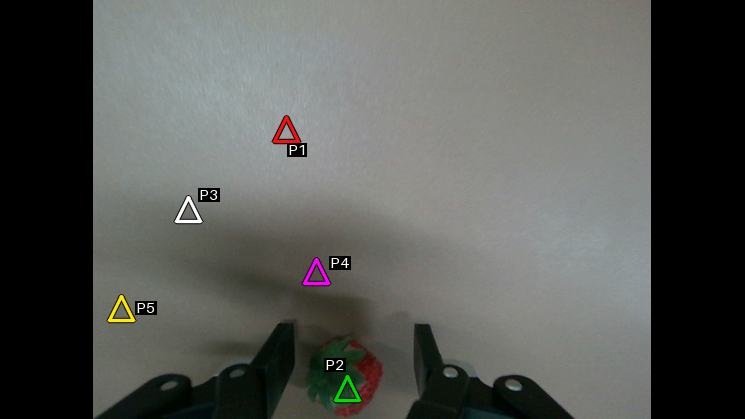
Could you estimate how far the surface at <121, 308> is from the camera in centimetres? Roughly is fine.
14 cm
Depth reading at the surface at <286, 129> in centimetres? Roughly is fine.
15 cm
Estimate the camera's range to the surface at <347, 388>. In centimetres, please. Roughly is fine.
14 cm
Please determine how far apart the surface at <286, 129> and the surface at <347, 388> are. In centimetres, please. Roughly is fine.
11 cm
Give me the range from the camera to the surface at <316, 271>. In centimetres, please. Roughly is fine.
16 cm
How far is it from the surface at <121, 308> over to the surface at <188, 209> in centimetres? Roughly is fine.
5 cm
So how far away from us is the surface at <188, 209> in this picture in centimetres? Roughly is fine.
14 cm
